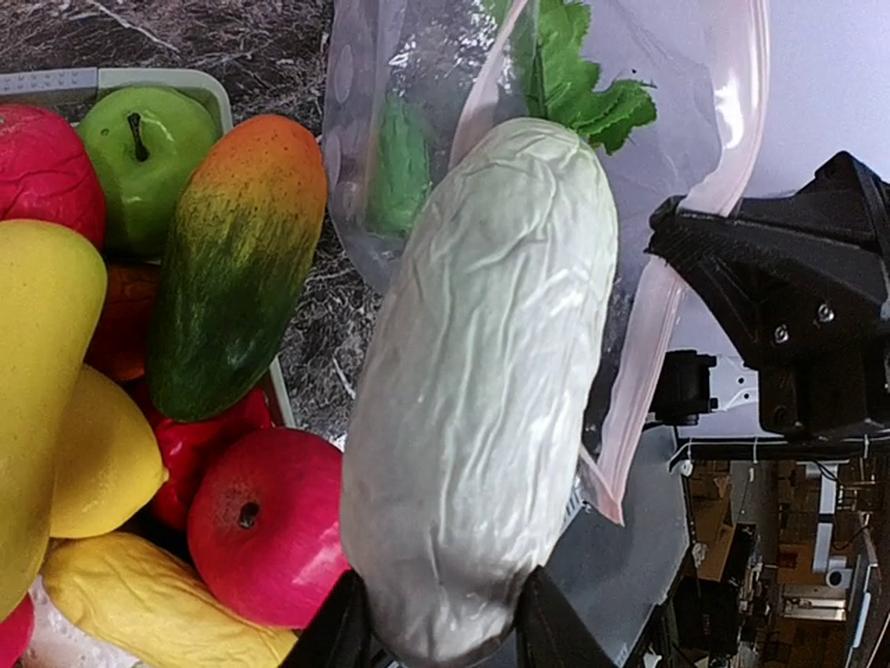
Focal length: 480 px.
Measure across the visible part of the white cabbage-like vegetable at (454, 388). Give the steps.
Physical size ≈ 4.2 cm
Edge pixels: (365, 369), (582, 416)
Size in pixels = √((582 - 365)² + (416 - 369)²) = 222 px
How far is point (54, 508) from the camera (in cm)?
10.7
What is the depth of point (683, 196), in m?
0.121
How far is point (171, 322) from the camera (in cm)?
14.3
